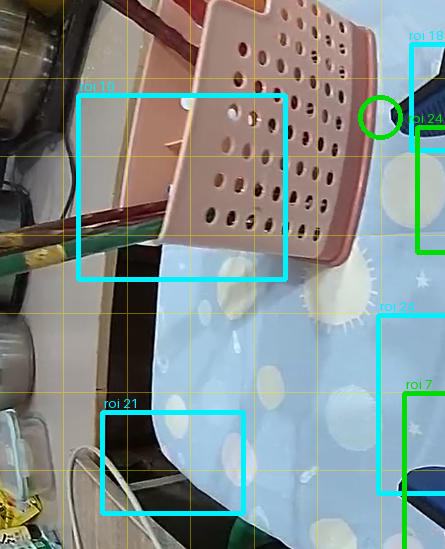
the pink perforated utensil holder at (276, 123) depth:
25.6 cm
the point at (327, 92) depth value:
28.0 cm
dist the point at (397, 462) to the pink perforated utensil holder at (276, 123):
22.5 cm
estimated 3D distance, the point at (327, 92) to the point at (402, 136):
5.8 cm
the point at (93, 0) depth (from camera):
70.2 cm
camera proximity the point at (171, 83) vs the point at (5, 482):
The point at (171, 83)
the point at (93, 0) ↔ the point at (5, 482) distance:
85.1 cm
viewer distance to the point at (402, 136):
28.3 cm
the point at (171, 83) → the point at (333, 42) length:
11.1 cm
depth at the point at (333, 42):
28.1 cm
